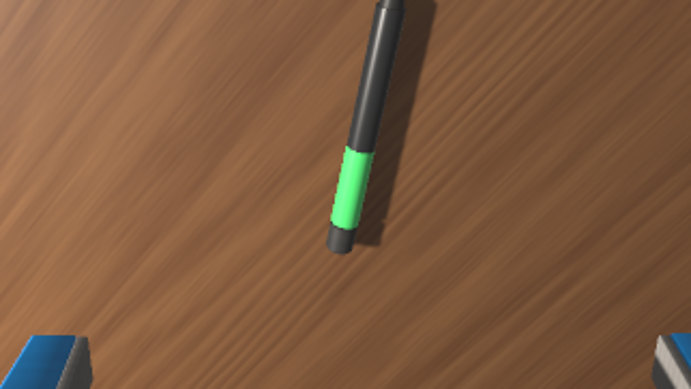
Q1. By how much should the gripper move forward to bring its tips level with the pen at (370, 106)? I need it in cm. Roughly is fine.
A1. About 12cm

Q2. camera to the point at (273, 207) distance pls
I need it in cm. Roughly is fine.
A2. About 28cm

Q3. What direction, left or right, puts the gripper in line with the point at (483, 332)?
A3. Right

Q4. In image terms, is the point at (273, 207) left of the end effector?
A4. Yes

